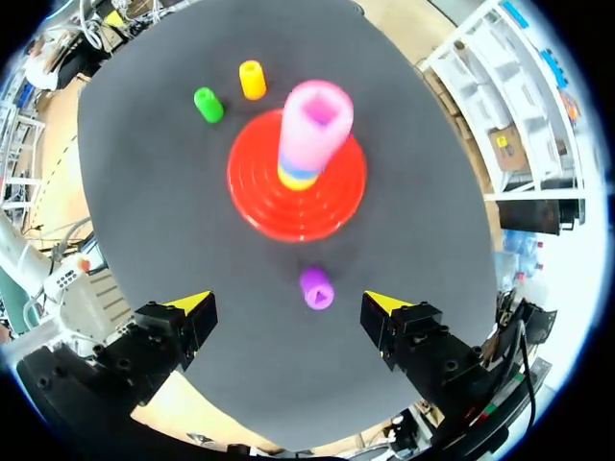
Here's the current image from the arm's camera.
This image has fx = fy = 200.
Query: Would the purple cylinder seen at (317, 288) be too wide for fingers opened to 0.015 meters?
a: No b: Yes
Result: b
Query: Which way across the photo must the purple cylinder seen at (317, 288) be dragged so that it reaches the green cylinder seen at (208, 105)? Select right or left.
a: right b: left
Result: b
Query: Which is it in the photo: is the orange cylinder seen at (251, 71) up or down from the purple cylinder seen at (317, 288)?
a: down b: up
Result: b
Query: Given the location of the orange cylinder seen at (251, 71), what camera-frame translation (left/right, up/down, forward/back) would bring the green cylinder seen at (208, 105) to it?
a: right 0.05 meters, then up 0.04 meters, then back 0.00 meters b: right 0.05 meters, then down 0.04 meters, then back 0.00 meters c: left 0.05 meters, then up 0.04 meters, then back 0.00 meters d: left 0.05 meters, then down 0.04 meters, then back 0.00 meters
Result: a
